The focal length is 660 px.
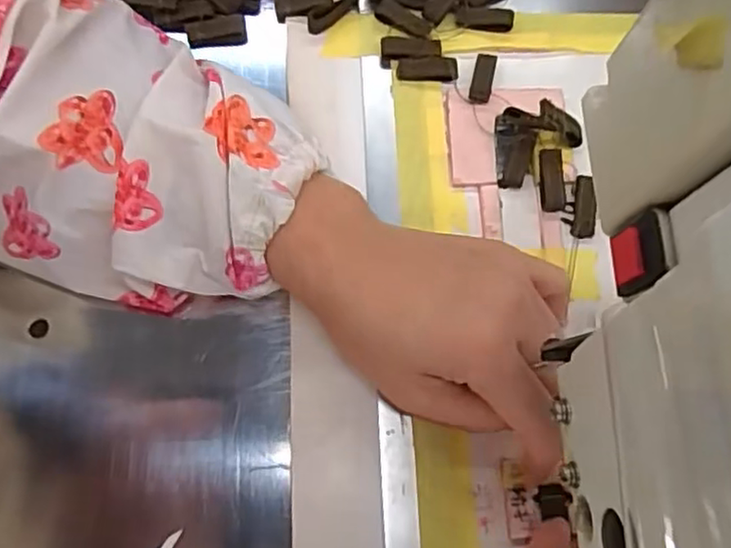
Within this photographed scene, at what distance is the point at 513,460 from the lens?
0.900 ft

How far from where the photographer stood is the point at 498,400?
9.47 inches

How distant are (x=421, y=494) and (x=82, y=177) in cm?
18.5

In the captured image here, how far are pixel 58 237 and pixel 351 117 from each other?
14.6cm

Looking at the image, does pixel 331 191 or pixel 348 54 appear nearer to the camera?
pixel 331 191

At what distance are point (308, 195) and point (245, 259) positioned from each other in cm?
3.6

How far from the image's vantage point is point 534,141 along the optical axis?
12.08 inches

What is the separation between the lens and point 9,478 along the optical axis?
30.7cm

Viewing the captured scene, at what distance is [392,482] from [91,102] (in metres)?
0.19

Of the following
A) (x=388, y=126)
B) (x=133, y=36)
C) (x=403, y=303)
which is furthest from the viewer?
(x=388, y=126)

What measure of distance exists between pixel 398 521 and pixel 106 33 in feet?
0.73

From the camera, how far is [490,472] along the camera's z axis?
0.27m

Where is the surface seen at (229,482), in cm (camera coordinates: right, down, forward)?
(-5.6, 8.6, 27.0)

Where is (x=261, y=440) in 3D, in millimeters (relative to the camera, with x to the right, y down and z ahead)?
(-43, 70, 275)

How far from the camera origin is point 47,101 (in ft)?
0.79

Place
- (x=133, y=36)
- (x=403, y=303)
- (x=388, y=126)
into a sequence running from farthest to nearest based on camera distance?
(x=388, y=126), (x=133, y=36), (x=403, y=303)

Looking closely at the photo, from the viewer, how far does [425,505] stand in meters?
0.27

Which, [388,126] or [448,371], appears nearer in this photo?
[448,371]

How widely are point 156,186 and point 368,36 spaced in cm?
14.0

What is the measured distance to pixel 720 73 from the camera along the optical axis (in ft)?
0.39

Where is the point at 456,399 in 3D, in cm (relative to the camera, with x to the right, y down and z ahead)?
(3.5, 4.8, 25.2)

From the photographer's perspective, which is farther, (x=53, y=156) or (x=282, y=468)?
(x=282, y=468)

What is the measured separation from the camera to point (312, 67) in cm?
32.7
